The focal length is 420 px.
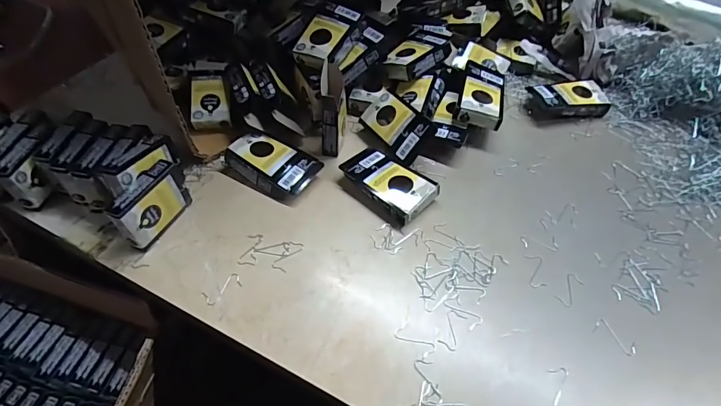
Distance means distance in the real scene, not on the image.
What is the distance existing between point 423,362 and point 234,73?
377 millimetres

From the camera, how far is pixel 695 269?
0.401 metres

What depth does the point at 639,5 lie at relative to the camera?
2.181 feet

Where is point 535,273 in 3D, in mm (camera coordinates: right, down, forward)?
(167, 68, 397)

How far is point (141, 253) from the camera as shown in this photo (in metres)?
0.402

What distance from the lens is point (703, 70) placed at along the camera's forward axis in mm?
492

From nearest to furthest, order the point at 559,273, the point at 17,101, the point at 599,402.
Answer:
1. the point at 599,402
2. the point at 559,273
3. the point at 17,101

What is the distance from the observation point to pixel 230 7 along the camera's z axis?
1.712ft

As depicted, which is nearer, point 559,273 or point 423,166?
point 559,273

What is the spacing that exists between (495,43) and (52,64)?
624 millimetres

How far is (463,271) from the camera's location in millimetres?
396

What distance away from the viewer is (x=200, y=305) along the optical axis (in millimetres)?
369

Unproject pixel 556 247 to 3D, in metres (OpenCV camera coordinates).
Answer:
(0.196, 0.045, 0.416)

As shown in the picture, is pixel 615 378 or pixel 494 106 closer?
pixel 615 378

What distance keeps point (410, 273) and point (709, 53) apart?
45.9cm

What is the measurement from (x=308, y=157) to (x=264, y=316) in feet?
0.591

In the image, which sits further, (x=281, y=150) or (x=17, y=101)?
(x=17, y=101)

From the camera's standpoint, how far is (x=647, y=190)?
0.467 metres

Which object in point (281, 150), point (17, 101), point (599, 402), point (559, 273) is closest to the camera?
point (599, 402)

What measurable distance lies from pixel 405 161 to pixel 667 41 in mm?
396

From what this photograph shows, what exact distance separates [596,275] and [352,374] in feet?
0.820

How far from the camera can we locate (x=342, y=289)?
0.384 metres

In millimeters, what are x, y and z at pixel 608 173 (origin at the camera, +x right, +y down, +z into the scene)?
(288, -34, 482)
